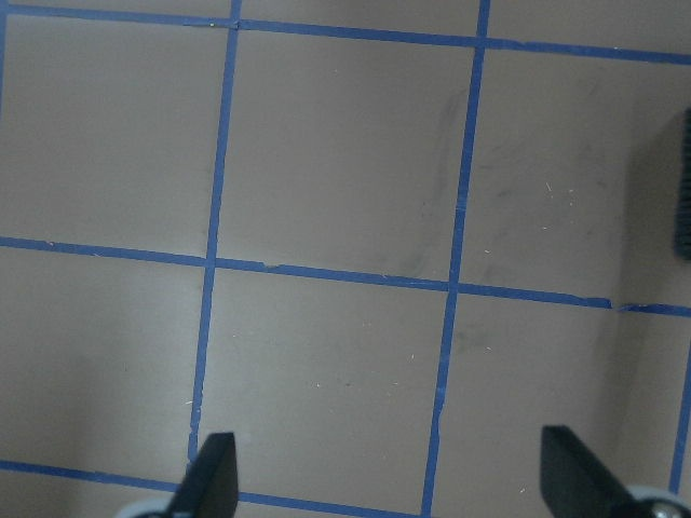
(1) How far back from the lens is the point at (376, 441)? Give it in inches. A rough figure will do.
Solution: Approx. 20 inches.
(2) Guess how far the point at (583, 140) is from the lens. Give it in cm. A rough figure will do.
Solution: Approx. 48 centimeters.
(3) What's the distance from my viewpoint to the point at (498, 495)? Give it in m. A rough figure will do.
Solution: Approx. 0.50 meters.
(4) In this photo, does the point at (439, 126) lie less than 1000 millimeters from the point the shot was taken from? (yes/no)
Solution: Yes.
